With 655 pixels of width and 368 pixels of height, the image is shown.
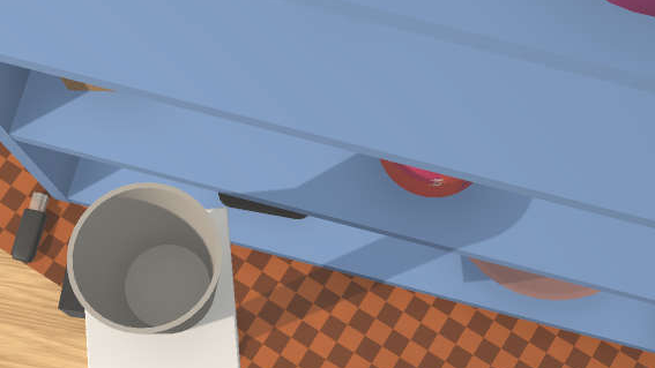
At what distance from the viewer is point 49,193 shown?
3.095 ft

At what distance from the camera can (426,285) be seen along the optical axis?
92.8 centimetres

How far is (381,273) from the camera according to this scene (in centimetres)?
93.1

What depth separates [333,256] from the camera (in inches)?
36.79

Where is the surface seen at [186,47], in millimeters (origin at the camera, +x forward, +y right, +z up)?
(609, -73, 71)

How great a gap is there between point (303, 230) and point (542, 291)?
0.197m

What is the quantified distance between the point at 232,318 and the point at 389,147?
0.178m

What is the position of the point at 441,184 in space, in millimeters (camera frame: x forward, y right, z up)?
(728, 72, 0)

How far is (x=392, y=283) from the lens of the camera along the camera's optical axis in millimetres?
932

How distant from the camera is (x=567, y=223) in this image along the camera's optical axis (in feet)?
2.501

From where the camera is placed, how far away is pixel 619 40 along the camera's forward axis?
0.423 metres

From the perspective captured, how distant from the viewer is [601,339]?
36.61 inches

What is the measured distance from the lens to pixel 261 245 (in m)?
0.937

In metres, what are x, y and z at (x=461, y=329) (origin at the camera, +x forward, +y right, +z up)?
(0.932, 0.108, -0.117)
